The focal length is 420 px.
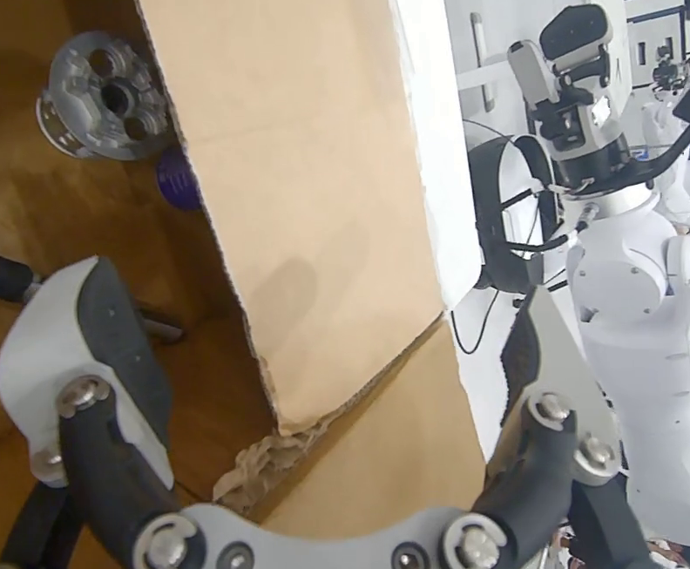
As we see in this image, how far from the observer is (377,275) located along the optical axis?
196 millimetres

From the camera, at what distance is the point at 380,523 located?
0.622ft

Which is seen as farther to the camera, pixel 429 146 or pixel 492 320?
pixel 492 320

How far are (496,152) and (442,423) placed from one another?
5.661 ft

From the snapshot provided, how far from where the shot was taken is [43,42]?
0.655 feet

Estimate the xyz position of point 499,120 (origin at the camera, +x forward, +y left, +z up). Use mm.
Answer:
(2261, -841, 893)

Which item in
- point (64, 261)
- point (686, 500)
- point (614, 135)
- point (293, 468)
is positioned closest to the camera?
point (293, 468)

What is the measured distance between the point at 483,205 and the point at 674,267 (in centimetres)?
140.6

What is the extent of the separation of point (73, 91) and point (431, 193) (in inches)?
17.52

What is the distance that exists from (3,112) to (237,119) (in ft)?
0.50

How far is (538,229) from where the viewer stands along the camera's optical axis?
1887 mm

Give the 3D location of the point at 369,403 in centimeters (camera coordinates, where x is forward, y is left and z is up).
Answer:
(18.8, -1.1, -5.3)

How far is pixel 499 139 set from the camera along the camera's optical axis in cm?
182.3

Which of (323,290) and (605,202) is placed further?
(605,202)

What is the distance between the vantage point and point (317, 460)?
0.525ft

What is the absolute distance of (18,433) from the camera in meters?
0.20

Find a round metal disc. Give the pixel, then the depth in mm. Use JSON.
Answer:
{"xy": [102, 95], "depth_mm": 180}

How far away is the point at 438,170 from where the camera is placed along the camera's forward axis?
0.56m
